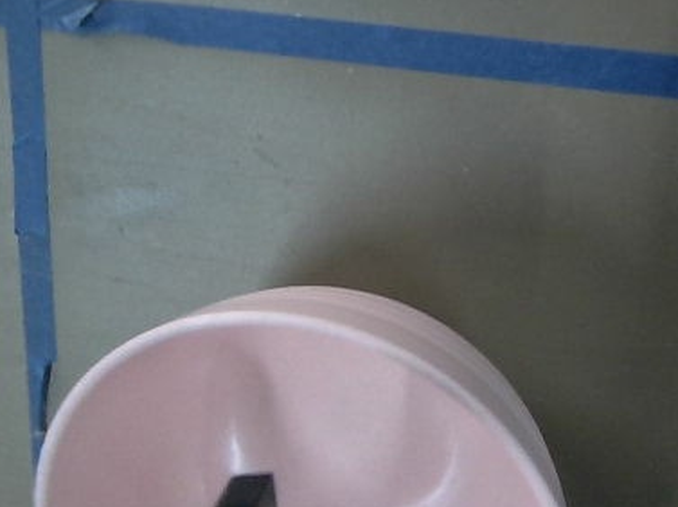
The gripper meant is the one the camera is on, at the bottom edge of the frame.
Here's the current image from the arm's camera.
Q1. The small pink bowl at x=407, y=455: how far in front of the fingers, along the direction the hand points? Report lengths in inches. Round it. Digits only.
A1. 2

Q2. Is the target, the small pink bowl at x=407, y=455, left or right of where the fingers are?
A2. left

